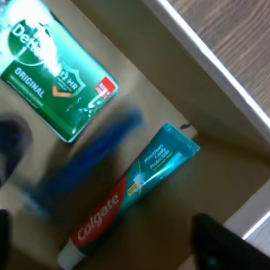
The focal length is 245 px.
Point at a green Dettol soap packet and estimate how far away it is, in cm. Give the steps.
Pixel: (46, 71)
Edges: (12, 87), (66, 30)
Apparent span = √((66 - 12)² + (87 - 30)²) = 79 px
Real span ≈ 5.2 cm
Depth = focal length × real span / apparent span = 245 × 5.2 / 79 = 16.1 cm
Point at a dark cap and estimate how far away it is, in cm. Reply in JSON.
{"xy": [4, 138], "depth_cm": 14.5}
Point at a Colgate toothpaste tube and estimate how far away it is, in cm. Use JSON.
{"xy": [133, 196], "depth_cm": 19.5}
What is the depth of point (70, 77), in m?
0.16
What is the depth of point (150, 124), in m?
0.20
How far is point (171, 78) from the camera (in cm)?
14.7
